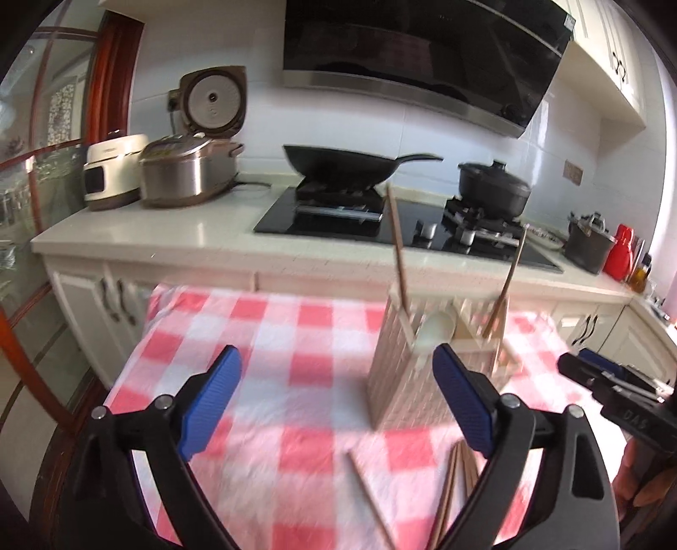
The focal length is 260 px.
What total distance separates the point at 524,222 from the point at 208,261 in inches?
48.81

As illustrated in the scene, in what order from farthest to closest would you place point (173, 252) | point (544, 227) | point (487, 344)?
point (544, 227), point (173, 252), point (487, 344)

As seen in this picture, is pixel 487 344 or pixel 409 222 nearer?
pixel 487 344

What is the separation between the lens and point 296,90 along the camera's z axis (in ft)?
2.410

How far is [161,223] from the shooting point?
1.569 ft

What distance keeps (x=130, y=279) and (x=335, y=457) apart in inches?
20.96

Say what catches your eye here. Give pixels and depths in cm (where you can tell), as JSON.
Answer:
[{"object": "white perforated utensil basket", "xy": [402, 372], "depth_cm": 19.4}, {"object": "counter", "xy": [169, 229], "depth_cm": 45.1}, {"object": "white spoon", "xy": [435, 332], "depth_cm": 25.1}, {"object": "wok", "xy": [338, 165], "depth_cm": 53.0}, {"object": "red bottle", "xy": [617, 254]}, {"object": "lidded pot", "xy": [492, 185], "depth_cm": 57.0}]

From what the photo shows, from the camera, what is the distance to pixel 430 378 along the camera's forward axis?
0.200 m

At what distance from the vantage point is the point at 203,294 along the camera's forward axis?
433mm

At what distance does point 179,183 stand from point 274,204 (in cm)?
25.7

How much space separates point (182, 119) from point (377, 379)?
98.5 centimetres

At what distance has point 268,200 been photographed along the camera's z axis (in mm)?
667

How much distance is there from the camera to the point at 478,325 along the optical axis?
0.272 metres

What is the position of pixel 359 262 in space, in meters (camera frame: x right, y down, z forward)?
(0.035, -0.025, 0.412)

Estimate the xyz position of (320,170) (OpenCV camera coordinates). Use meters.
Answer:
(-0.038, -0.244, 0.558)

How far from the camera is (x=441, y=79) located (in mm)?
604

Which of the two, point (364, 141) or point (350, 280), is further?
point (364, 141)

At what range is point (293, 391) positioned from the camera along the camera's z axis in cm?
29.2
